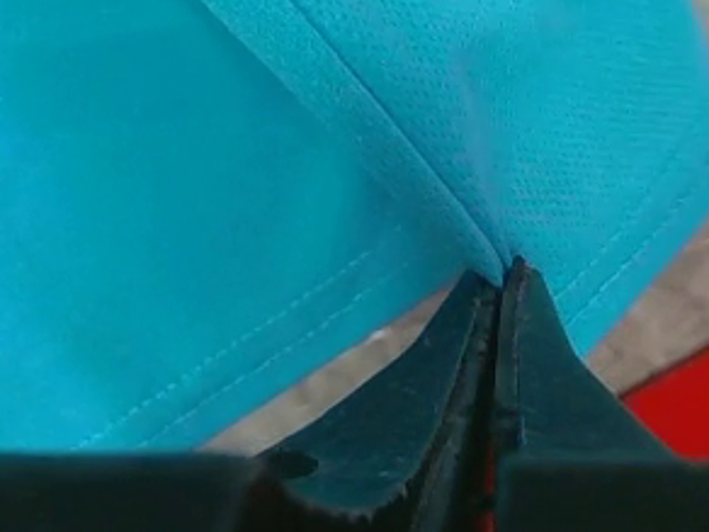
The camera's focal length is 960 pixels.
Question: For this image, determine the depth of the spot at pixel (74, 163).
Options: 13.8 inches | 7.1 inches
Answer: 7.1 inches

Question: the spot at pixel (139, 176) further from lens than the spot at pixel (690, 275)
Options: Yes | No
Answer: No

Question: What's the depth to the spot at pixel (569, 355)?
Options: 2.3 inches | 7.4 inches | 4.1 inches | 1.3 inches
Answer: 4.1 inches

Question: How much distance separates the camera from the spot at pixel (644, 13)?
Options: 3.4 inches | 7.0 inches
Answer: 7.0 inches

